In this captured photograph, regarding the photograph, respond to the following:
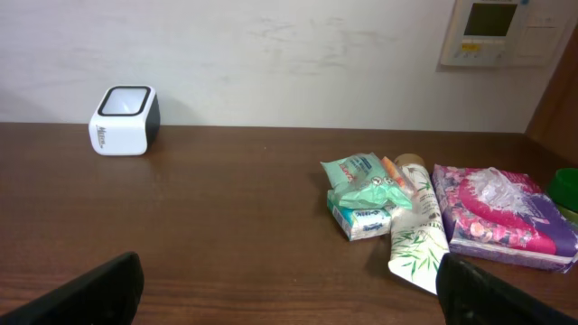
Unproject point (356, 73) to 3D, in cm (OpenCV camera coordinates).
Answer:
(14.0, -17.6, 58.4)

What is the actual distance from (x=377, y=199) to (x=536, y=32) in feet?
1.673

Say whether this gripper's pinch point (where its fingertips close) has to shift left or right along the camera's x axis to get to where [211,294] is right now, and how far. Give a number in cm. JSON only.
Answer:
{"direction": "left", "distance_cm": 7.0}

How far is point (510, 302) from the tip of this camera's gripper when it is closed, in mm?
59

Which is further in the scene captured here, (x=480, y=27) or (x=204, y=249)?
(x=480, y=27)

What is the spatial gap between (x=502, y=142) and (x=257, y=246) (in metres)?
0.577

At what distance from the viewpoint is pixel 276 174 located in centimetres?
46.3

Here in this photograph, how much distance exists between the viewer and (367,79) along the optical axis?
0.590m

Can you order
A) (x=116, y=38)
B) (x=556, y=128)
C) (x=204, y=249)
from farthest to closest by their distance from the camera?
(x=556, y=128), (x=116, y=38), (x=204, y=249)

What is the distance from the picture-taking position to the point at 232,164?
48.7cm

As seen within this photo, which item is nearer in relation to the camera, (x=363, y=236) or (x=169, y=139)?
(x=363, y=236)

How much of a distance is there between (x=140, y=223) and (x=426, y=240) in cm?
32.5

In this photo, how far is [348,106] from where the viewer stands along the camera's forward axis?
2.021 ft

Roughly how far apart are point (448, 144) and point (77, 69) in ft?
2.459

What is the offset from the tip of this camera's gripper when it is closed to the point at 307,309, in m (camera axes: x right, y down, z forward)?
(0.019, 0.099, 0.171)

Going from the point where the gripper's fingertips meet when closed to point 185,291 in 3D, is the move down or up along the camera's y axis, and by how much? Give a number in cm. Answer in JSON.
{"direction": "down", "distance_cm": 8.8}

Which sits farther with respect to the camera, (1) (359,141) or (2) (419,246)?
(1) (359,141)

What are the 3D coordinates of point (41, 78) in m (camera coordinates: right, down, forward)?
(-0.482, -0.163, 0.572)

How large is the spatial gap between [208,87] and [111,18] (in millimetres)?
203

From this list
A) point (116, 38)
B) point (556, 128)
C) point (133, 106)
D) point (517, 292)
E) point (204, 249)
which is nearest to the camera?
point (517, 292)

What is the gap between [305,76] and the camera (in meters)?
0.585

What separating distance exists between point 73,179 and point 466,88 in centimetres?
73.2

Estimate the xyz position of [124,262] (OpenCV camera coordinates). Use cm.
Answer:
(-4.8, 3.0, 8.6)

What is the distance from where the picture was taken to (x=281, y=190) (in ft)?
1.399

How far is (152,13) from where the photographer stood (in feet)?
1.721

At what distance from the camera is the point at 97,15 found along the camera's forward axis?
0.523 metres

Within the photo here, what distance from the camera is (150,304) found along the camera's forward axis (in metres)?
0.263
